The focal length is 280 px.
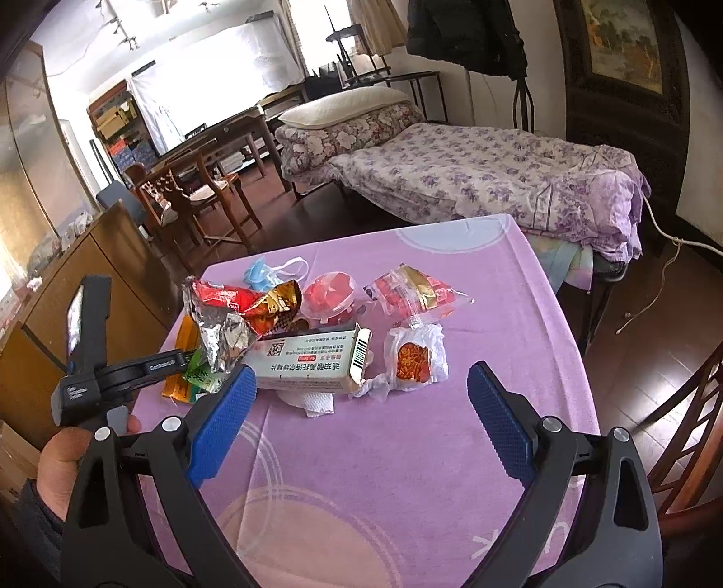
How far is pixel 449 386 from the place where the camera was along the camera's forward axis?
192 millimetres

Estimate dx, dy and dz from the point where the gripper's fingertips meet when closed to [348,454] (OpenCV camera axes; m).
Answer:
(-0.012, 0.081, 0.044)

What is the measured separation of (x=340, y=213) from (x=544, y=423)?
4.993 feet

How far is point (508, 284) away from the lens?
24.2 centimetres

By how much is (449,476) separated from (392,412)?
65 millimetres

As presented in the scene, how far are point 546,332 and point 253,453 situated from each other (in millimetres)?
265

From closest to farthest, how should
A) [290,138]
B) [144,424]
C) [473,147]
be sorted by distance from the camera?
1. [144,424]
2. [473,147]
3. [290,138]

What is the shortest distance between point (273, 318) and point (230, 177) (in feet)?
4.871

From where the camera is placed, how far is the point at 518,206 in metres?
0.545

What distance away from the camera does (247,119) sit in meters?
1.563

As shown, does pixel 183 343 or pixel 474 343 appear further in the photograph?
pixel 183 343

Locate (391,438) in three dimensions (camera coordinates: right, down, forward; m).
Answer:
(0.020, 0.105, 0.175)

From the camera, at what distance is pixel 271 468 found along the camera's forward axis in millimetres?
175

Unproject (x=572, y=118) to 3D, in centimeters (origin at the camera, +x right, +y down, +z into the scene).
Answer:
(86.1, -70.4, 72.7)

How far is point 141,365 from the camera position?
0.153 metres

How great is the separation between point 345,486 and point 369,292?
15.2 cm

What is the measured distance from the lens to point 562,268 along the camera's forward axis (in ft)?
1.606

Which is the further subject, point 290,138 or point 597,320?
point 290,138

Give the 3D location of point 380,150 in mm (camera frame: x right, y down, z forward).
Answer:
(84, -681, 1233)

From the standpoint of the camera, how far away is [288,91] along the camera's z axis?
2619mm

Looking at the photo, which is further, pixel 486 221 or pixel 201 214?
pixel 201 214

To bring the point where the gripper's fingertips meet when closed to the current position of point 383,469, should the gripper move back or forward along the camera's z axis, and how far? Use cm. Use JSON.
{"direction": "forward", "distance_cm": 3.1}

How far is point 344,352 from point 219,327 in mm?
96

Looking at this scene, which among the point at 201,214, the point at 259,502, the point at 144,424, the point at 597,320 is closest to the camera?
the point at 259,502

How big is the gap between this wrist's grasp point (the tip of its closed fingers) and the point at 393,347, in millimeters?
75

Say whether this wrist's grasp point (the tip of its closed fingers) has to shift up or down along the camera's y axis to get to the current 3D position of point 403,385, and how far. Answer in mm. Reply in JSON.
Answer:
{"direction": "down", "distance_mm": 32}

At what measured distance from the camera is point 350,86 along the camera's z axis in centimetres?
169.1
